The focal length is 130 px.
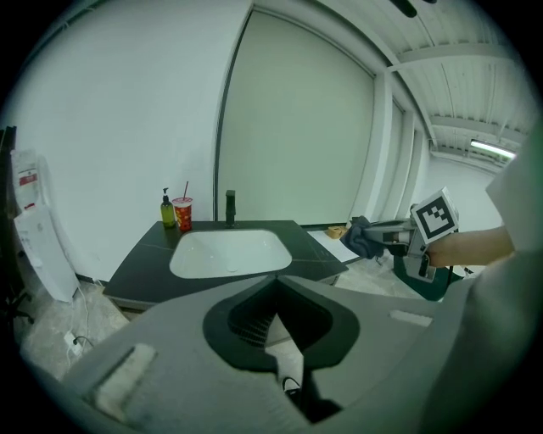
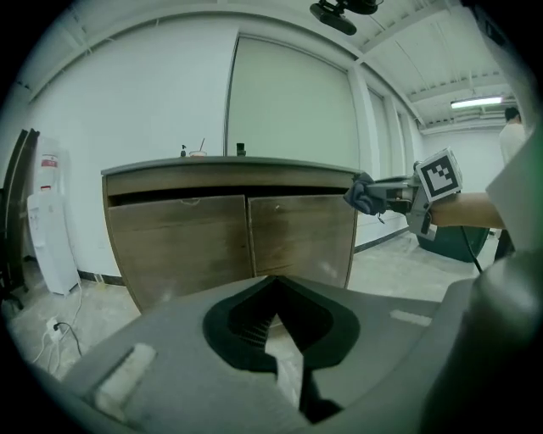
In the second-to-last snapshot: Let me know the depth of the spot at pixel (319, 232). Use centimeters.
139.8 cm
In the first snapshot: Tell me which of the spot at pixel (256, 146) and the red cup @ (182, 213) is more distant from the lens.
the spot at pixel (256, 146)
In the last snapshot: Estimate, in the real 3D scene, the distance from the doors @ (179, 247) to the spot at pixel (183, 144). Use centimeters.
71.3 cm
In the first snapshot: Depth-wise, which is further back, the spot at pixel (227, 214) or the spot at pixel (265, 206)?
the spot at pixel (265, 206)
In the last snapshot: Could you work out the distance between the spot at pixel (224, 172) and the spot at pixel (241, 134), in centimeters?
87.5 cm
